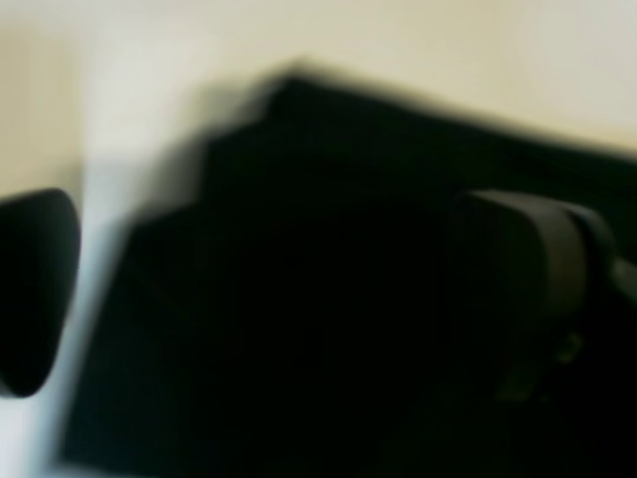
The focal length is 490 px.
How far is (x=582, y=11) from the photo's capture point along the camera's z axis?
0.149 m

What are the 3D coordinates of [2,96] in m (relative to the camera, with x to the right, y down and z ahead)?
(-0.070, -0.032, 0.102)

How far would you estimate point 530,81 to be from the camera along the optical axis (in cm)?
14.3

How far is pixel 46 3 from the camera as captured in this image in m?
0.106

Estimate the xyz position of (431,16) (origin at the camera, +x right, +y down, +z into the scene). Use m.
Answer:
(0.030, -0.060, 0.135)

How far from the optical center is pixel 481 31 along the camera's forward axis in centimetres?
13.9

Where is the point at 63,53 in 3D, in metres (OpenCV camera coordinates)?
(-0.058, -0.042, 0.107)

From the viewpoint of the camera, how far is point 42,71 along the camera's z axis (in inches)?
4.14

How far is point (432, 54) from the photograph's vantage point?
13.5 cm

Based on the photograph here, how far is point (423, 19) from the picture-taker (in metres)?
0.135

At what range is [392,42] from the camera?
0.132 meters

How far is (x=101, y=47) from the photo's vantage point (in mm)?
110
